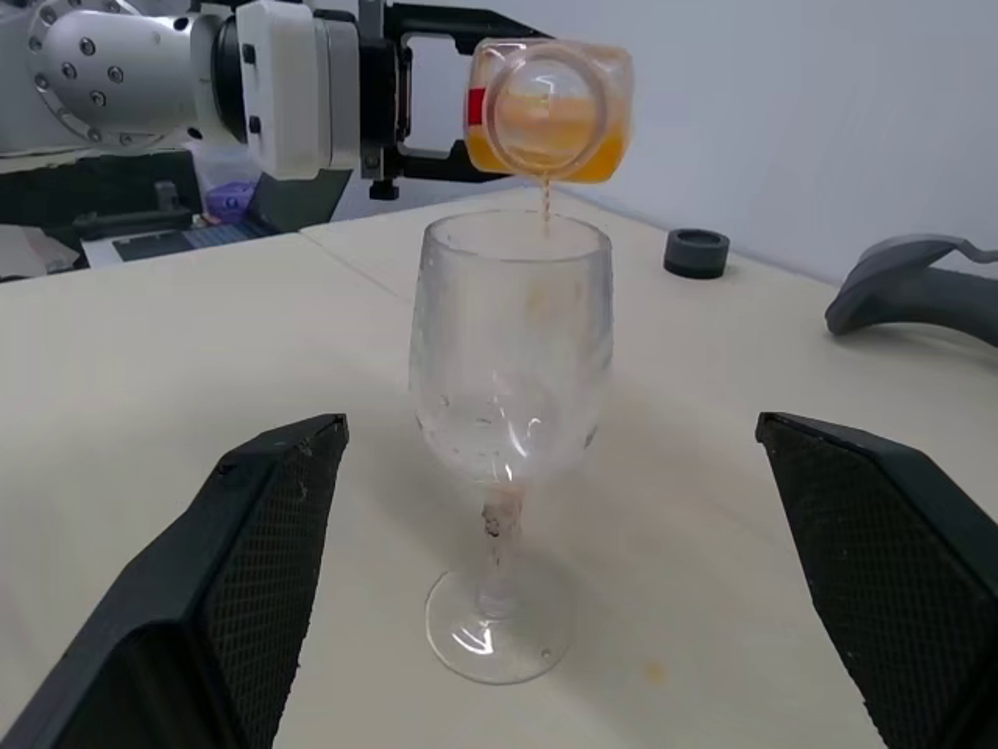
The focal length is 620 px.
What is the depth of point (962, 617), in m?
0.060
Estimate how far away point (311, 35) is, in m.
0.202
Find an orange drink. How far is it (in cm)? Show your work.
Pixel: (585, 144)
Endpoints: (465, 111), (630, 111)
Apparent size = 630 - 465 = 165 px
Physical size ~ 5.7 cm
Depth = focal length * physical size / apparent size = 620 * 5.7 / 165 = 21.4 cm
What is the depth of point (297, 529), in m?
0.079
